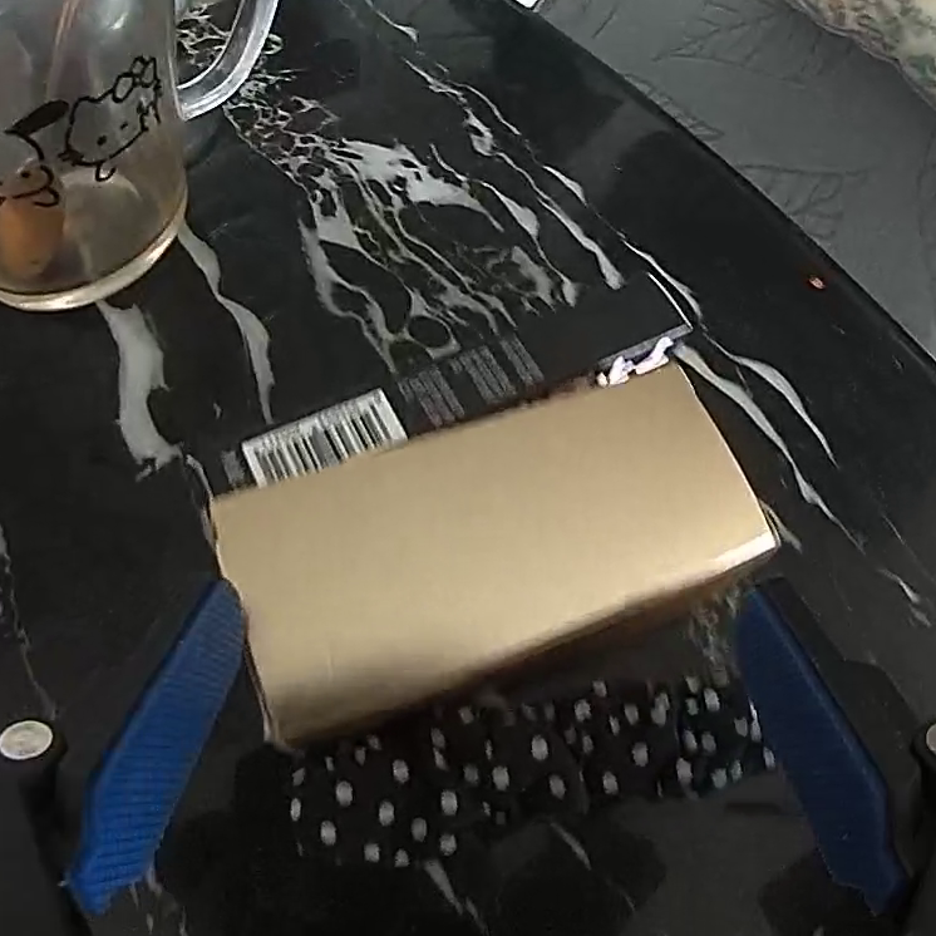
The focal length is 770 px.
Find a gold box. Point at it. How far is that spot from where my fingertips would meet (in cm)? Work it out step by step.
Where the fingertips would meet: at (479, 577), depth ≈ 13.1 cm
Gold box: at (486, 550), depth ≈ 13.2 cm
Forward = object depth − fingertip depth = 13.2 − 13.1 = 0.1 cm
Right of the fingertips ≈ 0.1 cm
Down from the fingertips ≈ -0.5 cm
Distance = √(forward² + right² + down²) = √(0.1² + 0.1² + (-0.5)²) = 0.5 cm
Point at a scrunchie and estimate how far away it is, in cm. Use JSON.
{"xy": [508, 760], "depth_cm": 12.7}
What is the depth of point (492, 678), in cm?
12.6
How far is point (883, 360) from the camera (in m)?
0.221
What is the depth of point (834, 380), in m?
0.213
